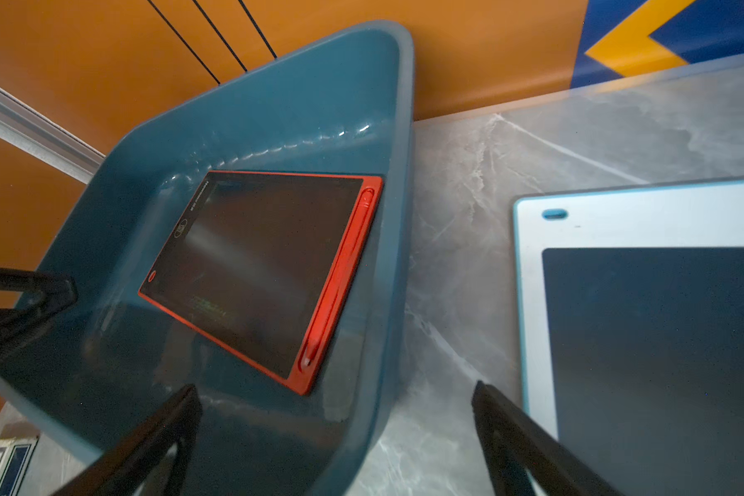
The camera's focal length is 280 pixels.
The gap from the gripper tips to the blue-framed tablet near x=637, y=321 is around 12.9 cm.
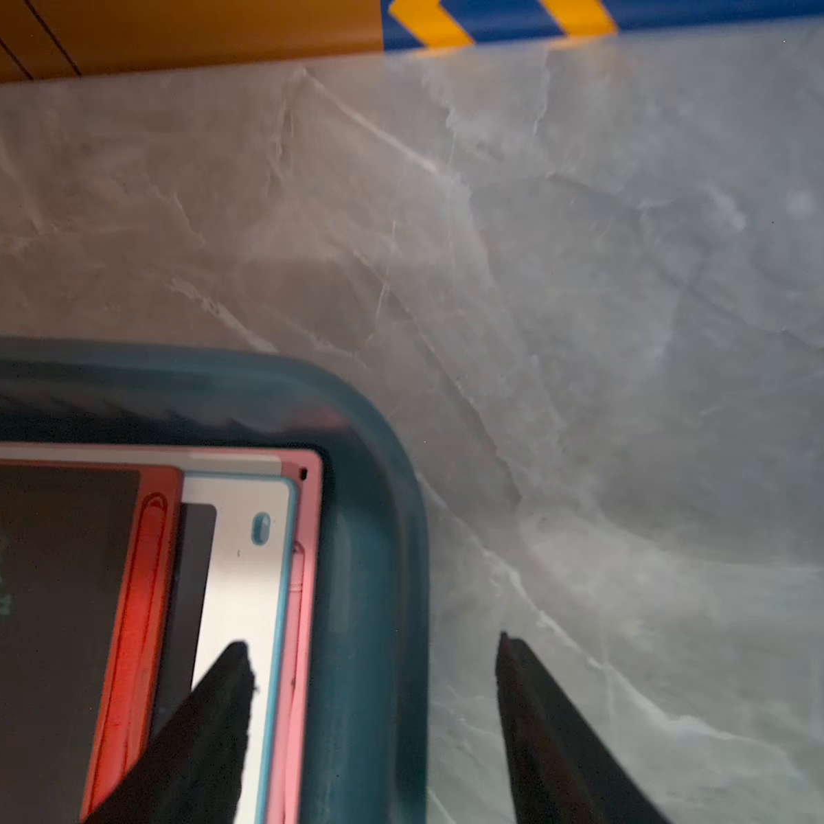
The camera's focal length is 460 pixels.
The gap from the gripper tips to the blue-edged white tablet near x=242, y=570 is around 8.5 cm.
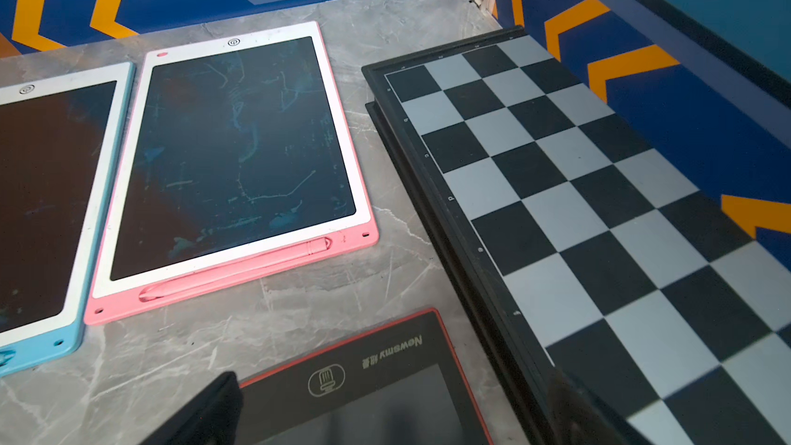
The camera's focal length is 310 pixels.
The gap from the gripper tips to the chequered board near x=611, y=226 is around 16.0 cm.
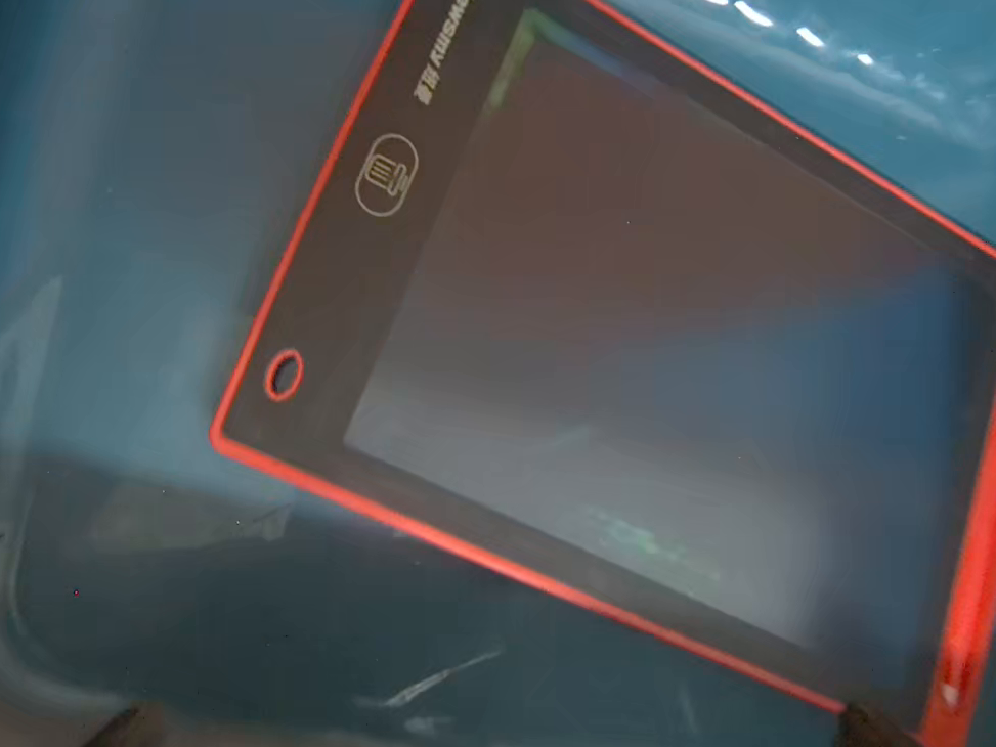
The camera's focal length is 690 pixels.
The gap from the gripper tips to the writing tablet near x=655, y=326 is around 11.8 cm.
